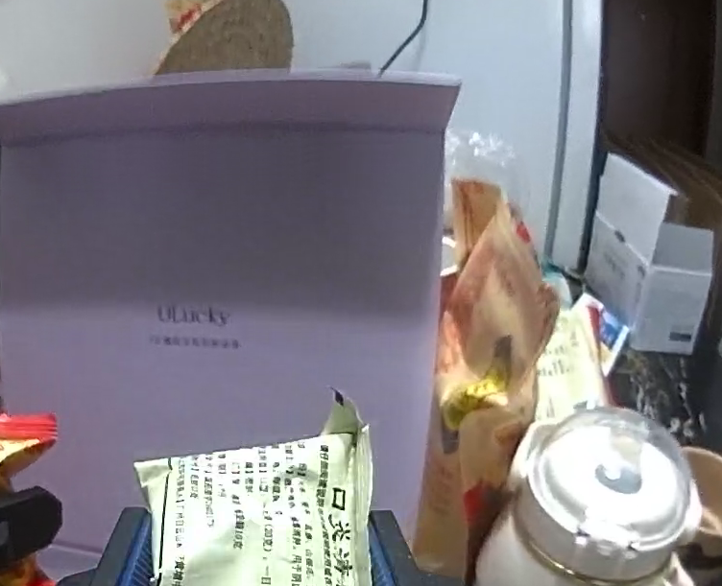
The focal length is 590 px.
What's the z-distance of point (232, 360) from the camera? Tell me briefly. In this image, the depth of point (232, 360) is roughly 0.265 metres.
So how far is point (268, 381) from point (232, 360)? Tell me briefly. Straight-line distance, point (268, 381) to point (232, 360): 0.019 metres.
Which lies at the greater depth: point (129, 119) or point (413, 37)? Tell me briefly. Out of point (129, 119) and point (413, 37), the one further from the camera is point (413, 37).
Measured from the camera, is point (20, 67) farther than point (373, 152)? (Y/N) Y
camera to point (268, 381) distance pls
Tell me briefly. Point (268, 381) sits 0.265 metres from the camera.
